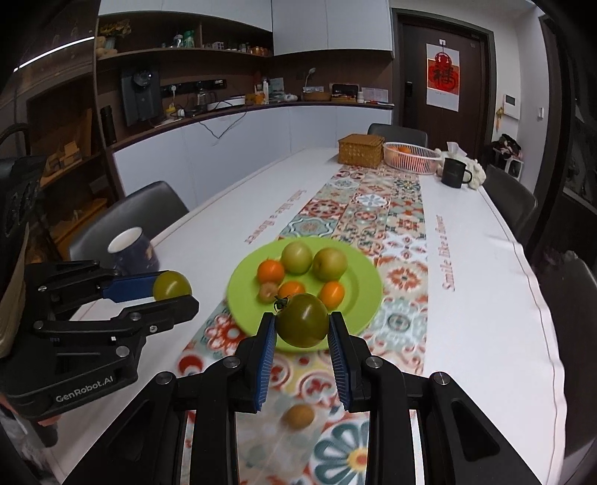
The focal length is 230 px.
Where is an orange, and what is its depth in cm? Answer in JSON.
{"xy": [332, 292], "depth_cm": 28.6}
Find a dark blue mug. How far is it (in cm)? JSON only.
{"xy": [133, 253], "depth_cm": 31.2}
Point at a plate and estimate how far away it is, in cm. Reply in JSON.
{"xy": [361, 282], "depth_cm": 32.0}
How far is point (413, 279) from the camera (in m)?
0.337
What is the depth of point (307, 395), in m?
0.211
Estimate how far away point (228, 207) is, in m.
0.571
